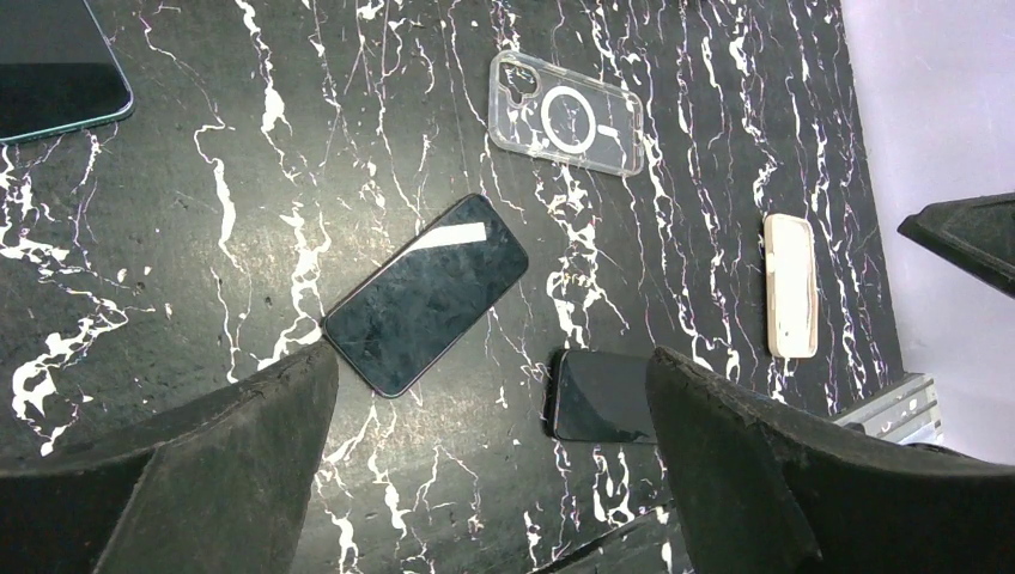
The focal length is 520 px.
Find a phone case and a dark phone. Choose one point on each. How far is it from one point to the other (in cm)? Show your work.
Phone case: pixel (572, 124), depth ≈ 42.8 cm
Dark phone: pixel (597, 395), depth ≈ 41.3 cm
Gap across the image ≈ 22.2 cm
Depth gap = 42.8 - 41.3 = 1.5 cm
Straight-line distance = √(gap across the image² + depth gap²) = √(22.2² + 1.5²) = 22.3 cm
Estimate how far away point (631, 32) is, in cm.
47.3
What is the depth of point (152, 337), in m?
0.276
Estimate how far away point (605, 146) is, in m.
0.444
